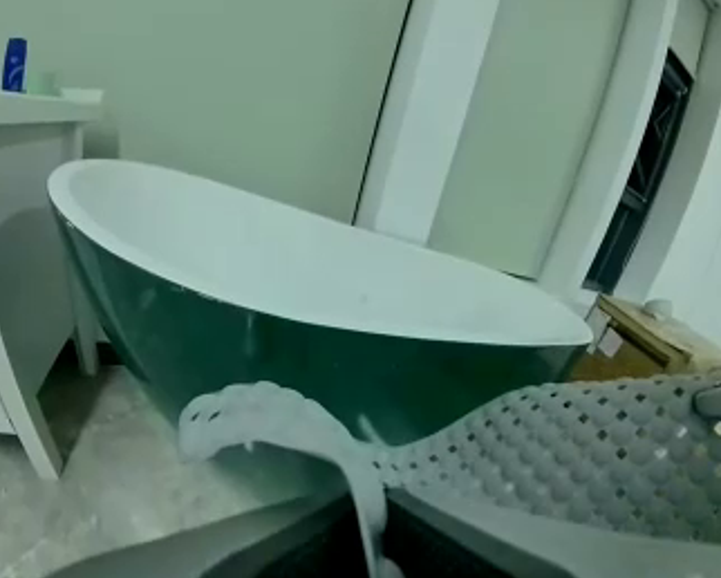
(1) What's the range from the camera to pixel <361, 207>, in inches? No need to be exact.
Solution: About 46 in from the camera.
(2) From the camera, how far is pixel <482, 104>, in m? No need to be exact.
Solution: That's 1.12 m.
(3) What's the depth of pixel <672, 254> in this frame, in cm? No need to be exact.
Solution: Roughly 165 cm from the viewpoint.
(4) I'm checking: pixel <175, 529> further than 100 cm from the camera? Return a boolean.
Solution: False
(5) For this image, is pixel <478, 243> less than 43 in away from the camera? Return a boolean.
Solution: False
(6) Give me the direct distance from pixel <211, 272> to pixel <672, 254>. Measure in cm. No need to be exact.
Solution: It's about 247 cm.
